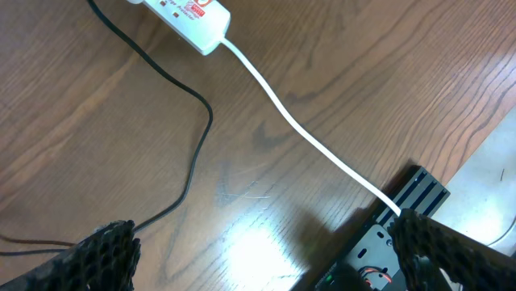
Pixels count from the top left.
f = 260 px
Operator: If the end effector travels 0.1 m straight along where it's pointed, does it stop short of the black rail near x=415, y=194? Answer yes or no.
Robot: Yes.
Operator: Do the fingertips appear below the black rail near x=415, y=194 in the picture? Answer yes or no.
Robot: Yes.
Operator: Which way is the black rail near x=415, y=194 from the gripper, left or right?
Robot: Right.
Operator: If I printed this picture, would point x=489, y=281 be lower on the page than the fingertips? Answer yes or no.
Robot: Yes.
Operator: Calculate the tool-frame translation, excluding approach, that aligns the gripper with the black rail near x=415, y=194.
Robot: Right 0.225 m / down 0.145 m.
